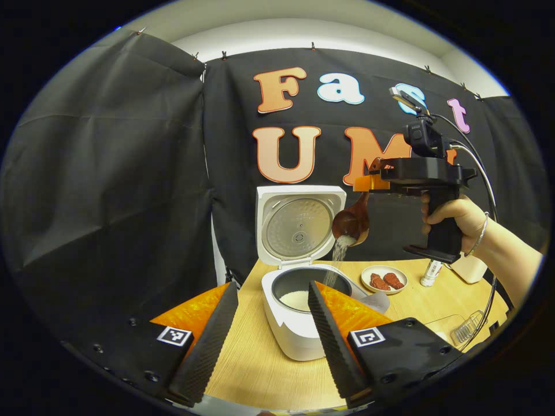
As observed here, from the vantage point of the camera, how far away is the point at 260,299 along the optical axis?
53.0 centimetres

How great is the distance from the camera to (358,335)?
0.06 meters

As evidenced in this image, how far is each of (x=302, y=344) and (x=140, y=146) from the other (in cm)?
77.2

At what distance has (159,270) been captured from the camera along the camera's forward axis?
23.13 inches

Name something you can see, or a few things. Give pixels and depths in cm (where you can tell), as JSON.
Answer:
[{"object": "wooden spoon", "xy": [350, 222], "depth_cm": 33.1}, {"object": "small plate", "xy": [385, 280], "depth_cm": 59.0}, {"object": "wire rack", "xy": [466, 329]}, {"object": "slim bottle", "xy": [431, 273]}, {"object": "white rice cooker", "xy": [291, 332], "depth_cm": 24.6}, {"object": "white container", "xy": [470, 268]}]

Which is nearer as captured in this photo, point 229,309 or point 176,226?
point 229,309

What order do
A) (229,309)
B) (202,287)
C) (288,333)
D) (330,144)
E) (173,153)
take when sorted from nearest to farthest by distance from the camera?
(229,309) < (288,333) < (173,153) < (330,144) < (202,287)

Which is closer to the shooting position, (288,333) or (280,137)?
(288,333)

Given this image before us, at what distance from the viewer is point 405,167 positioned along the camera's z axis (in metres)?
0.17

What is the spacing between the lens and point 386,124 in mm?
667

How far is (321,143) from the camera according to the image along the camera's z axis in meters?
0.77

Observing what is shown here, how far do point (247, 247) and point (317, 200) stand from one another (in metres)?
0.69

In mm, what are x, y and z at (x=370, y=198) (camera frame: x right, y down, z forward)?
(426, -51, 773)

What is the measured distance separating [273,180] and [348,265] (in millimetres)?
577

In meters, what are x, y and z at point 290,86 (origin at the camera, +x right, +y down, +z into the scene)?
(0.067, -0.676, 0.724)

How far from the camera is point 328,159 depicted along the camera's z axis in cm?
78.0

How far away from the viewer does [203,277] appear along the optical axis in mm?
889

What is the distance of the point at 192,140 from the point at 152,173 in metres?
0.31
